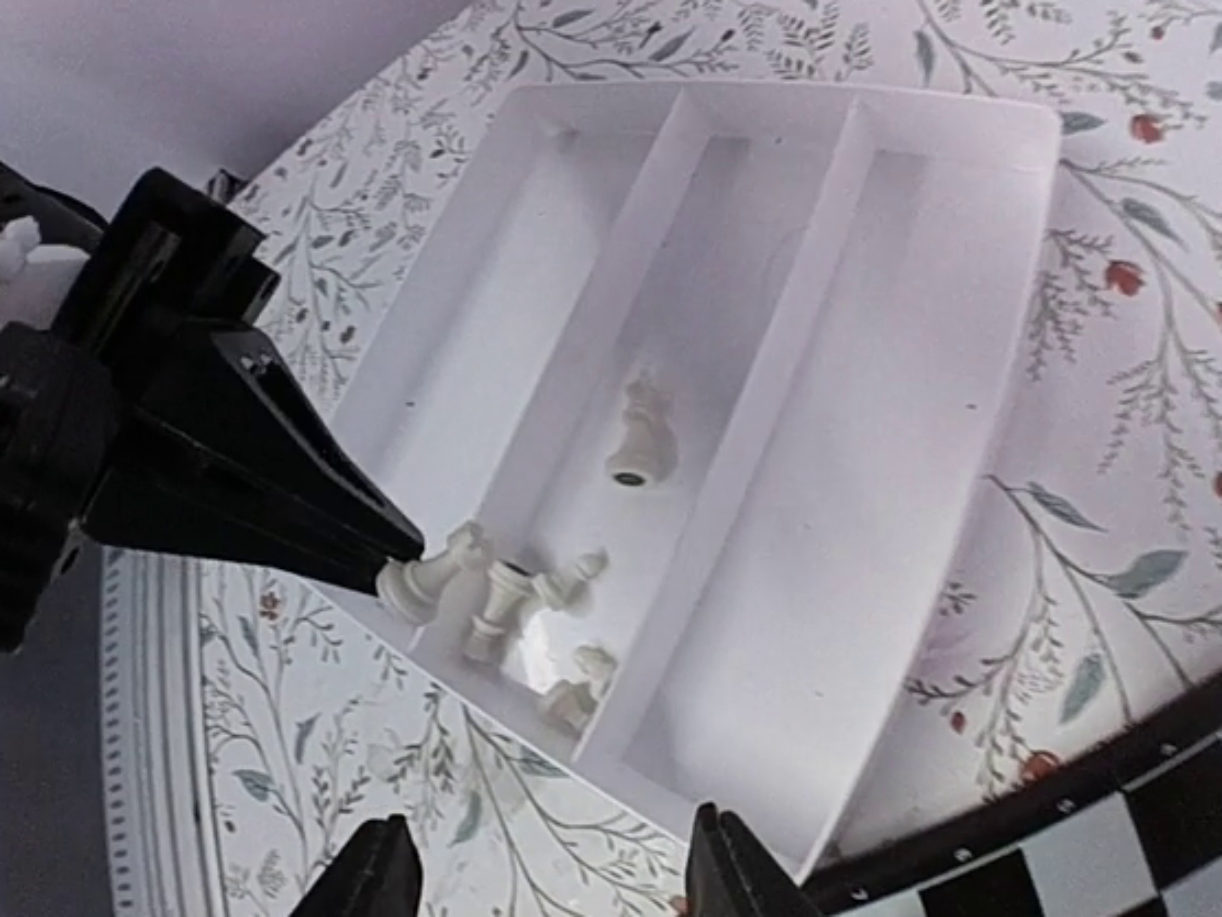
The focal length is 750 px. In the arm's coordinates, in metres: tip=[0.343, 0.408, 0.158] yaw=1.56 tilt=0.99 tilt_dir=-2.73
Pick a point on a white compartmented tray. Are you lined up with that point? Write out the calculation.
White compartmented tray: pixel (809, 256)
Where the gripper would land if lowered vertically: (800, 799)
Error right in the picture ≈ 0.035 m
Error up in the picture ≈ 0.178 m
Picture right, in the arm's axes = (cos(yaw), sin(yaw)) = (cos(1.56), sin(1.56)) = (0.011, 1.000)
Picture up, in the arm's axes = (-sin(yaw), cos(yaw)) = (-1.000, 0.011)
Move = error right × picture right + error up × picture up = 0.035 × (0.011, 1.000) + 0.178 × (-1.000, 0.011) = (-0.178, 0.037) m
Target = tip + move = (0.343, 0.408) + (-0.178, 0.037) = (0.165, 0.445) m
Distance to move = √((-0.178)² + 0.037²) = 0.182 m
Lined up (within 0.02 m)? 0.182 ≥ 0.02, so no
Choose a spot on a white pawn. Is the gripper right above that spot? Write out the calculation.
White pawn: pixel (409, 586)
Where the gripper would land if lowered vertically: (800, 799)
Error right in the picture ≈ -0.064 m
Error up in the picture ≈ 0.057 m
Picture right, in the arm's axes = (cos(yaw), sin(yaw)) = (cos(1.56), sin(1.56)) = (0.011, 1.000)
Picture up, in the arm's axes = (-sin(yaw), cos(yaw)) = (-1.000, 0.011)
Move = error right × picture right + error up × picture up = -0.064 × (0.011, 1.000) + 0.057 × (-1.000, 0.011) = (-0.058, -0.063) m
Target = tip + move = (0.343, 0.408) + (-0.058, -0.063) = (0.285, 0.345) m
Distance to move = √((-0.058)² + (-0.063)²) = 0.086 m
Lined up (within 0.02 m)? 0.086 ≥ 0.02, so no
